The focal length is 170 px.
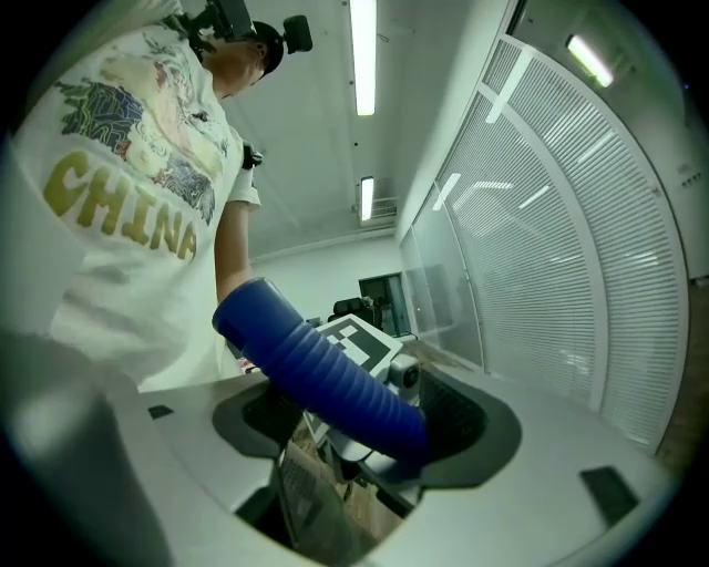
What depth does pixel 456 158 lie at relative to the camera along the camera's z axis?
53.20 inches

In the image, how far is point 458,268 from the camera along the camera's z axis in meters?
1.877

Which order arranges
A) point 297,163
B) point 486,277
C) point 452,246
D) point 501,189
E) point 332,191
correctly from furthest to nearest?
point 332,191
point 297,163
point 452,246
point 486,277
point 501,189

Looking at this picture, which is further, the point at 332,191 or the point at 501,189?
the point at 332,191

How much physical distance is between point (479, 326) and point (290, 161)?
371.5cm

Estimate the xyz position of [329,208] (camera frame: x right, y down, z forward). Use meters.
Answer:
(-0.729, -1.844, 3.934)

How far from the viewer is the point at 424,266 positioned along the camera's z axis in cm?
293.2

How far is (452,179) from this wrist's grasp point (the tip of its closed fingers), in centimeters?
214.8

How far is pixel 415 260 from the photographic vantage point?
3.313 meters

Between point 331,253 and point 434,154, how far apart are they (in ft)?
11.240

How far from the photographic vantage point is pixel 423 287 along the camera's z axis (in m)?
3.184

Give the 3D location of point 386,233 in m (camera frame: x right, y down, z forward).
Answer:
(0.734, -1.333, 4.363)

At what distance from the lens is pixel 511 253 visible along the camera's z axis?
40.95 inches

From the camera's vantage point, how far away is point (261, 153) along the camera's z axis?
206.5 centimetres

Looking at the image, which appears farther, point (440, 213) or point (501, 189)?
point (440, 213)

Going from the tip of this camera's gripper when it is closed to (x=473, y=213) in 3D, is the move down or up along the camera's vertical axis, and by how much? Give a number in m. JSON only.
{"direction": "up", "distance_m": 0.735}

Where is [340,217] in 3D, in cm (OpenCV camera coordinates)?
(-49.2, -176.4, 434.4)

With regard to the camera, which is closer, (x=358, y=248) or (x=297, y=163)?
(x=297, y=163)

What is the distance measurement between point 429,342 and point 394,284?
1.877 m

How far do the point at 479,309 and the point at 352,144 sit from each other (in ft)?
10.456

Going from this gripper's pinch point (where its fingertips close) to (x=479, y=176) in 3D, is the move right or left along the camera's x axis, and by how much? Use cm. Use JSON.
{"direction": "right", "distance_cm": 108.3}

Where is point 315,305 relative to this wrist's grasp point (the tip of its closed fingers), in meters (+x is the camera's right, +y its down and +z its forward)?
(-1.178, 0.561, 4.323)

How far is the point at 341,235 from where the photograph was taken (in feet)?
14.436

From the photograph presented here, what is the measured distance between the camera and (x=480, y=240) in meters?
1.394

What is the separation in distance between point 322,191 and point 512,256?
3.529 metres

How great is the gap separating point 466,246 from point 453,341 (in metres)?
1.466

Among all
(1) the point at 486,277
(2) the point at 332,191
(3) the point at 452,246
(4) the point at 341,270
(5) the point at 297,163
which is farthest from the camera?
(4) the point at 341,270
